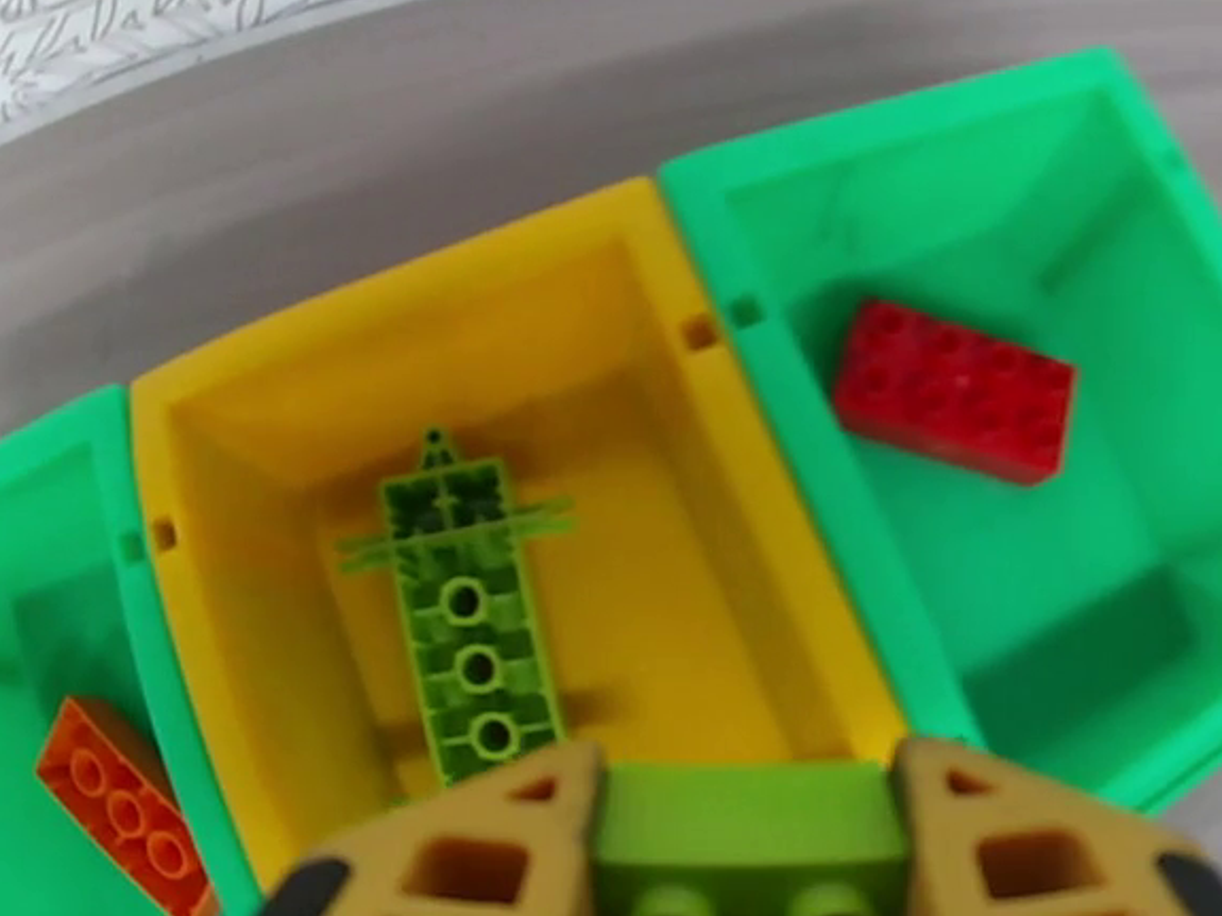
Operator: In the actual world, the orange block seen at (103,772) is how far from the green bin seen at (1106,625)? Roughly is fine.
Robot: Roughly 282 mm.
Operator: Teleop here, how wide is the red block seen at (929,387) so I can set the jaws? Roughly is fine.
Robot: That'd be about 34 mm.
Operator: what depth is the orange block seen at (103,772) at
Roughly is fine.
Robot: It's 165 mm away.
